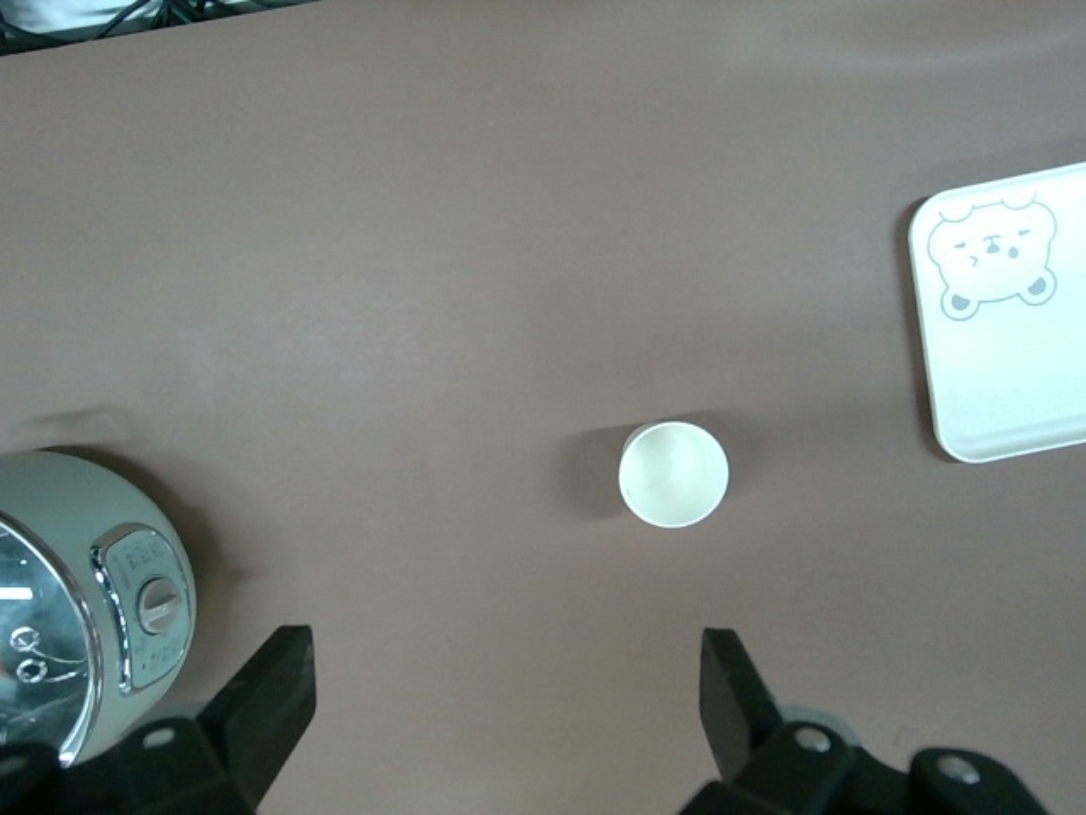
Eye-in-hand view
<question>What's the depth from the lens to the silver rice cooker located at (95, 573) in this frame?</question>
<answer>44.6 cm</answer>
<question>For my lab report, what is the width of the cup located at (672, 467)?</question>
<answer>8.3 cm</answer>
